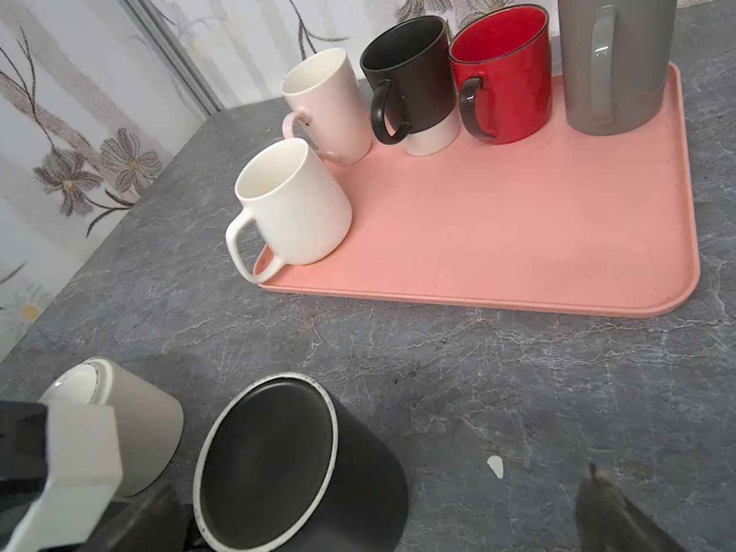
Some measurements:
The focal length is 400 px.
If the box drawn around the white mug at (289, 195) is expanded until it covers the grey mug at (603, 16) too, which vertical edge of the box stays where it was, the right or left one?
a) right
b) left

b) left

Which side edge of the image is the white mug at (289, 195) not nearer to than the grey mug at (603, 16), left or right?
a) right
b) left

a) right

In an upside-down mirrored copy of this picture, flipped only top to bottom, which half holds the part of the pink tray at (552, 222): left or right?
a) left
b) right

b) right

